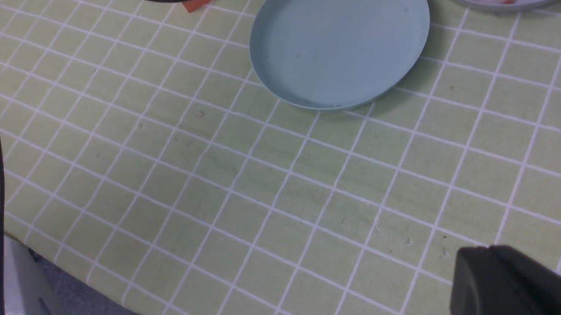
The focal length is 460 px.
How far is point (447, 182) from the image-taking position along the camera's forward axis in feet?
1.295

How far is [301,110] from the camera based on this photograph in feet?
1.539

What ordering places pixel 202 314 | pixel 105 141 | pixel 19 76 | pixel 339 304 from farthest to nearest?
pixel 19 76, pixel 105 141, pixel 202 314, pixel 339 304

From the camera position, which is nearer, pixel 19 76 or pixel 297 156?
pixel 297 156

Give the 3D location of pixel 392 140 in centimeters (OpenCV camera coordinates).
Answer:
(10.5, -1.6, 42.6)

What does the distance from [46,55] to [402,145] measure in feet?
1.552

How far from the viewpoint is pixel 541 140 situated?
0.385 metres

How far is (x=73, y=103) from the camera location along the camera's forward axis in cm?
56.5

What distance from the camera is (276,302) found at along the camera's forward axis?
1.303ft

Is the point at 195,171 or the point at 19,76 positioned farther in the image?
the point at 19,76

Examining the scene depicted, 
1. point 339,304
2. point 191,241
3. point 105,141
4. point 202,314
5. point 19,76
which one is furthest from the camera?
point 19,76

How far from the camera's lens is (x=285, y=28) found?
515mm

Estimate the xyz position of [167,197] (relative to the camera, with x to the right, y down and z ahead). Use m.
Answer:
(-0.114, 0.041, 0.473)

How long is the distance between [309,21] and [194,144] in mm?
185

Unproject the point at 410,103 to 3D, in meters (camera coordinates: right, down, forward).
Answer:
(0.124, -0.051, 0.436)

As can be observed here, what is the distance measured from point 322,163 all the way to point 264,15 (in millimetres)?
189

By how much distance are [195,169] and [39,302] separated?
8.89 inches

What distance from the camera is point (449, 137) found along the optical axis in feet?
1.347

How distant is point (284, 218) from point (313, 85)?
14.3 centimetres

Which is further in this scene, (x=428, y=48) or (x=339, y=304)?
(x=428, y=48)

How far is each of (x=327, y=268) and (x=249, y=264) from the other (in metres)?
0.073

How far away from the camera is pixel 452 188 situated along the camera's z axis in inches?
15.42

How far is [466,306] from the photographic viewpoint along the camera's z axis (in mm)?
92
